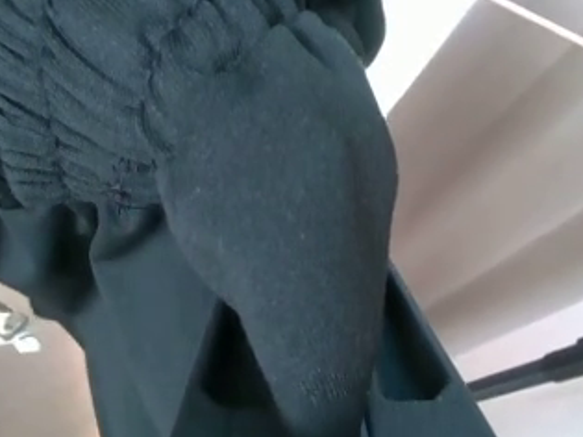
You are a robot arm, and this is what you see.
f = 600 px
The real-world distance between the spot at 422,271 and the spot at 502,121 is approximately 0.31 m.
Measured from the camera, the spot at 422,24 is 0.82 m away.
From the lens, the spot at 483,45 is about 0.77 m away.
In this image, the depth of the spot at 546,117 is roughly 0.74 m.
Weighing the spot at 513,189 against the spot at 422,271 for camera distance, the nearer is the spot at 513,189.
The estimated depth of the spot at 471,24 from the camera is 0.76 m.
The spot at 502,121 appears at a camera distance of 0.85 m.
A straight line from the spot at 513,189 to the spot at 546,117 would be 0.11 m long.
